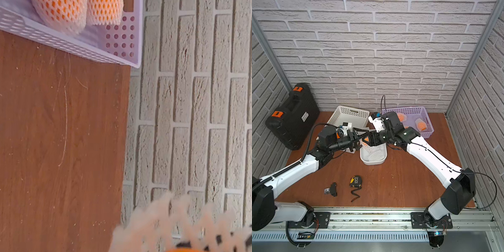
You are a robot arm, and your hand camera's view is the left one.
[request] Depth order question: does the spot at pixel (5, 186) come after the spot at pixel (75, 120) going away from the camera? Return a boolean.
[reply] False
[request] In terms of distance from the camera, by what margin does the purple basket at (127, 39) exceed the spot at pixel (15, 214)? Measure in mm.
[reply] 134
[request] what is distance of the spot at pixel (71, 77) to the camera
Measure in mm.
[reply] 497
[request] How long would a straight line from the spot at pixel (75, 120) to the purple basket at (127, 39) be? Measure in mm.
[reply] 159
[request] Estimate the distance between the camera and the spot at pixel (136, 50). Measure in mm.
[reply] 530
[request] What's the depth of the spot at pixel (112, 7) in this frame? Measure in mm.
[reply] 495
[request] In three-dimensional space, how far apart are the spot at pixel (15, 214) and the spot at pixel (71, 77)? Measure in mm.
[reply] 202
